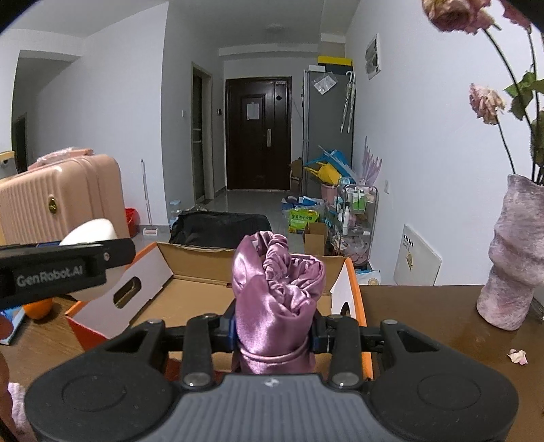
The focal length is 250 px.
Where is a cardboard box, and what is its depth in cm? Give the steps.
Pixel: (314, 237)
Endpoints: (303, 236), (326, 240)
Size in pixels = sqrt((326 - 303)^2 + (240 - 236)^2) = 23 px
Physical size: about 18.0 cm
Depth = focal length * physical size / size in pixels = 250 * 18.0 / 23 = 195.7 cm
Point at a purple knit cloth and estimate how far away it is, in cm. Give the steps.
Pixel: (278, 287)
Endpoints: (236, 303), (316, 303)
Size in pixels = 316 - 236 = 80 px
Physical size: about 3.5 cm
Depth = focal length * physical size / size in pixels = 250 * 3.5 / 80 = 10.9 cm
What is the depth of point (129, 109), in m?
2.086
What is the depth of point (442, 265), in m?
0.829
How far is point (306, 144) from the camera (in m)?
2.567
